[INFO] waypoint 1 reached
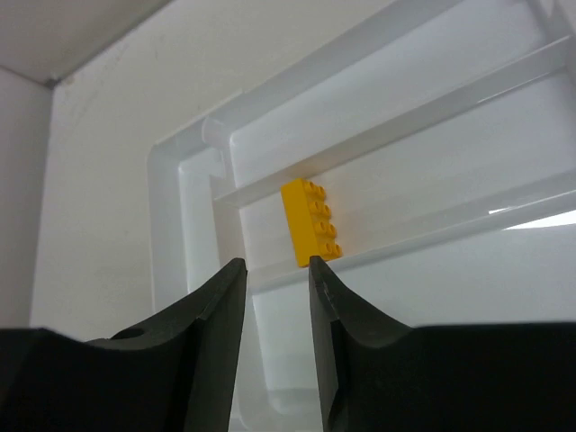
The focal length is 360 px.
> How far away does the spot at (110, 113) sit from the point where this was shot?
Maybe 50 cm.
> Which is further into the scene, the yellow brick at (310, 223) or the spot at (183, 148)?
The spot at (183, 148), by depth.
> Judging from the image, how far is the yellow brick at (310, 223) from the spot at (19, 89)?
About 70 cm.
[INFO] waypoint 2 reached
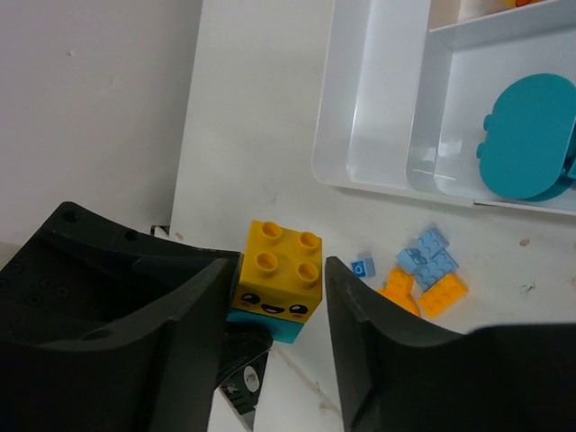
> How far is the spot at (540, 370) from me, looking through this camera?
About 3 cm from the camera.
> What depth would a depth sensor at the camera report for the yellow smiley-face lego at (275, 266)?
Approximately 13 cm.
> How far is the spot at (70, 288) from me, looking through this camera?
The spot at (70, 288) sits about 18 cm away.
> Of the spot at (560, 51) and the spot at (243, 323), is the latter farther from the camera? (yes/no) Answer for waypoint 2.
No.
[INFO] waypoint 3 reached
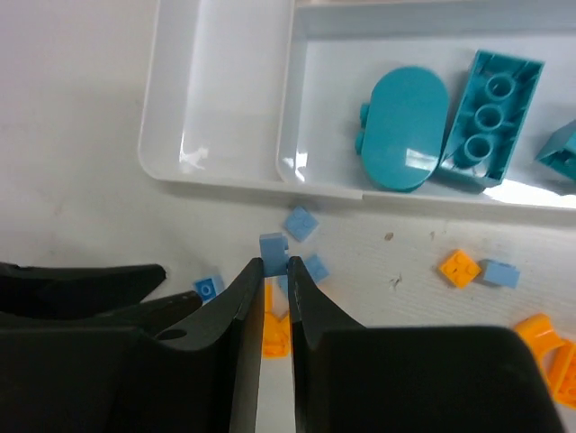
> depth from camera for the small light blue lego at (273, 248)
I'd say 15 cm.
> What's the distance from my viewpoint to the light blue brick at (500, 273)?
Somewhere near 18 cm.
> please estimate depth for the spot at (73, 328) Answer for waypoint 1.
I'd estimate 47 cm.
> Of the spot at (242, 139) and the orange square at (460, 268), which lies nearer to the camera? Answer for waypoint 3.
The orange square at (460, 268) sits closer.
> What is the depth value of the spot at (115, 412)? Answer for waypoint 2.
Maybe 6 cm.
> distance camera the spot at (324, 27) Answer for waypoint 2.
Around 34 cm.
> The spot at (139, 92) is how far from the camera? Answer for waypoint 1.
47 cm from the camera.
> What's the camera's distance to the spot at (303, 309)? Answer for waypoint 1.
The camera is 28 cm from the spot at (303, 309).
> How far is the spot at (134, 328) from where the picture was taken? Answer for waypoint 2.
About 8 cm from the camera.
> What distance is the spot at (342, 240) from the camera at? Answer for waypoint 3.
Its depth is about 22 cm.
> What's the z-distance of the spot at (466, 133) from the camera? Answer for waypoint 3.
Somewhere near 19 cm.
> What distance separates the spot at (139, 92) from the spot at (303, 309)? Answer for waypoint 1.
Somewhere around 37 cm.
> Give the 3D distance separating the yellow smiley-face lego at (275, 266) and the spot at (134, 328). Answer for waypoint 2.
I get 6 cm.
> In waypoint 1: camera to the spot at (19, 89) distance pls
Estimated at 65 cm.
